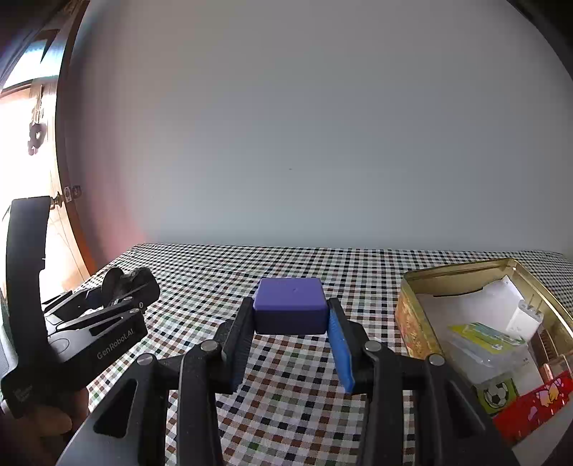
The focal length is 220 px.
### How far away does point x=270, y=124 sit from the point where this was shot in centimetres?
33.3

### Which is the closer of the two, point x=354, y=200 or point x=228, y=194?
point x=354, y=200

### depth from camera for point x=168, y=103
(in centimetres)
35.4

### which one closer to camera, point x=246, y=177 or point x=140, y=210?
point x=246, y=177

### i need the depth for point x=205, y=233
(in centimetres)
47.1

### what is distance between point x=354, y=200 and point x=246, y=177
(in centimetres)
19.7

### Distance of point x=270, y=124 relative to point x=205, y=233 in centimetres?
27.4

